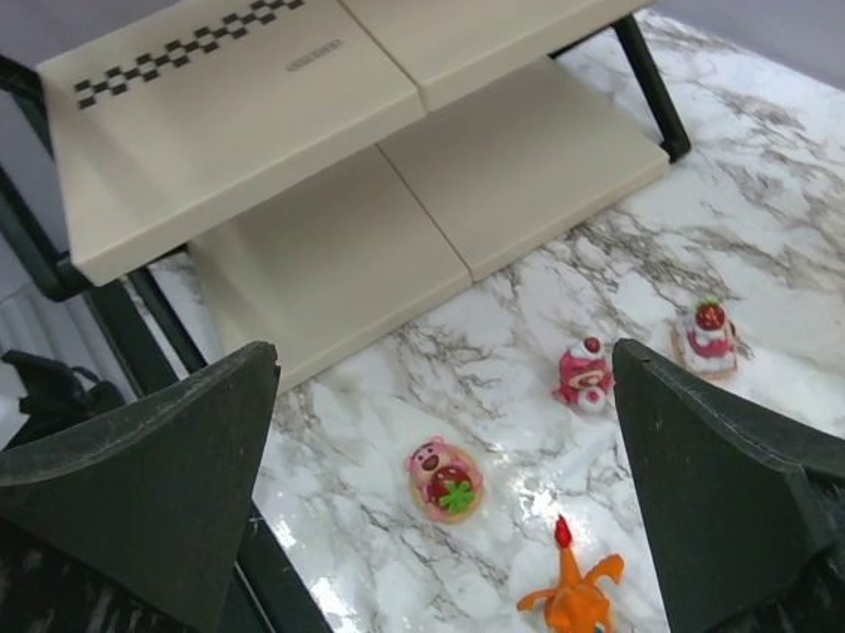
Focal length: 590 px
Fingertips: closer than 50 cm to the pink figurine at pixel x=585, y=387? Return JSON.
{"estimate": true}
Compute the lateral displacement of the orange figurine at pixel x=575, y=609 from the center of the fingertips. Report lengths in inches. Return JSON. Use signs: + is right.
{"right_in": 2.8}
